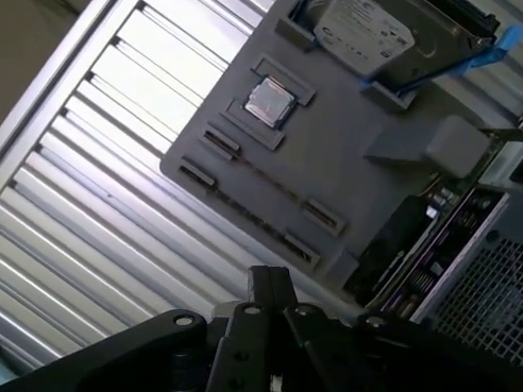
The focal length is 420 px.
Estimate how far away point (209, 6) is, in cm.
37.6
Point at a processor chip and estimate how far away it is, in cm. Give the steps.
Position in the image: (270, 103)
Edge pixels: (253, 90), (286, 114)
Size in pixels = sqrt((286 - 253)^2 + (114 - 90)^2) = 41 px
True size ≈ 3.5 cm
Depth = focal length * true size / size in pixels = 420 * 3.5 / 41 = 35.9 cm
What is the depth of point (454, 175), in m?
0.24
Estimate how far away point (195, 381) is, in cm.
10.7
